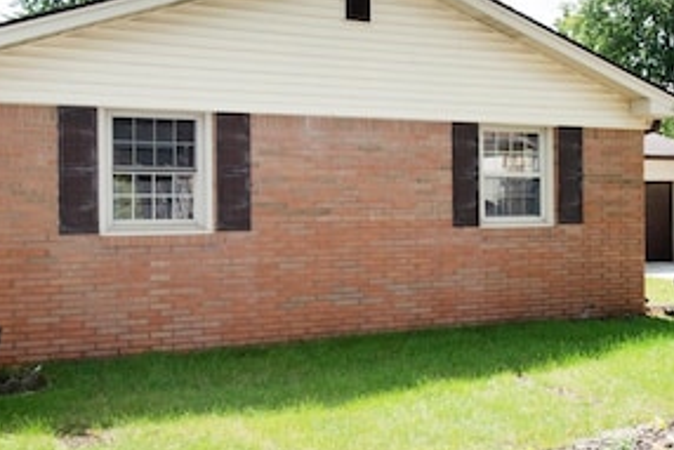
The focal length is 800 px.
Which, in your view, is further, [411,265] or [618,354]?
[411,265]

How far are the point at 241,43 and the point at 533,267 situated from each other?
4880 millimetres

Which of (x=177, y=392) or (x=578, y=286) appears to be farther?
(x=578, y=286)

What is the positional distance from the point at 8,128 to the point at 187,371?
9.74 feet

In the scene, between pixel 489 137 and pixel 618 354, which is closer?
pixel 618 354

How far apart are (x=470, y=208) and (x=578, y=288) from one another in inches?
84.2

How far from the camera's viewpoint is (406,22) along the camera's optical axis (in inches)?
383

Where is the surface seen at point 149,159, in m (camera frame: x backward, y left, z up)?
(-8.58, 2.02, 0.72)

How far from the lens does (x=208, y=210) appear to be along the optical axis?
879 centimetres

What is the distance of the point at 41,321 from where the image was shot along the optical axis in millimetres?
8107

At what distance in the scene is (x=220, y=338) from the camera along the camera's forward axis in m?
8.93

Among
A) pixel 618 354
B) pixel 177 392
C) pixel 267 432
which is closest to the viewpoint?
pixel 267 432

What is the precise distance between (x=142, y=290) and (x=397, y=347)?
283 cm

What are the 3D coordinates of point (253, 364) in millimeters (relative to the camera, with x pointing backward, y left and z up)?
(-8044, 845, -1397)

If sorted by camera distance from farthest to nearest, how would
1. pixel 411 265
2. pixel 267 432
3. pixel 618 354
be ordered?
pixel 411 265 > pixel 618 354 > pixel 267 432

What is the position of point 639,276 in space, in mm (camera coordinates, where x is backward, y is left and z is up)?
(-11365, -4322, -735)

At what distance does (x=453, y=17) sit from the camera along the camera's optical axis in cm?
998

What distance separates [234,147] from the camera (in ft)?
28.8

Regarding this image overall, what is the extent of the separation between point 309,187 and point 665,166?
1347 cm

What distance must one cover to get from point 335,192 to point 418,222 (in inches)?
47.2

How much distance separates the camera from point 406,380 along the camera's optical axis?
7.22 meters

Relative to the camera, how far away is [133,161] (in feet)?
27.9

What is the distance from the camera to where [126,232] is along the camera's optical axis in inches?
332
